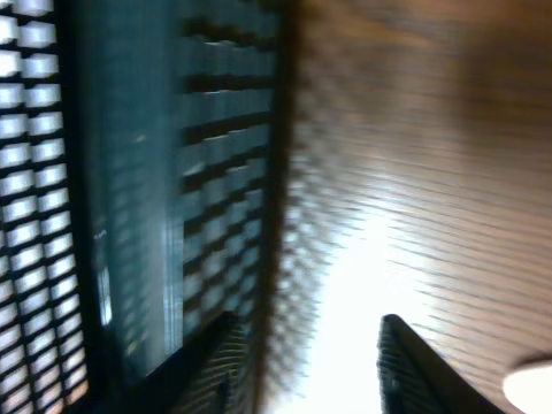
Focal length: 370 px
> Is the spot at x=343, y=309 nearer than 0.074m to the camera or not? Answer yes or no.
no
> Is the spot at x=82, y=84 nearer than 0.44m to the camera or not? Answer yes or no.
yes
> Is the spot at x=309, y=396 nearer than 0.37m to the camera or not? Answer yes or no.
yes
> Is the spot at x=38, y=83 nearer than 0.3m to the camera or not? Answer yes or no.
yes
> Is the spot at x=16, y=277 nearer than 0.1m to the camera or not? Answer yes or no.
no
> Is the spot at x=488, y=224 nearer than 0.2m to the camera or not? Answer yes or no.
yes
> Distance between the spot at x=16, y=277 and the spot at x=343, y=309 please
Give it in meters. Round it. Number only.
0.15
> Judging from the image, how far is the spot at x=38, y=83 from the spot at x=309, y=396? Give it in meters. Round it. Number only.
0.19
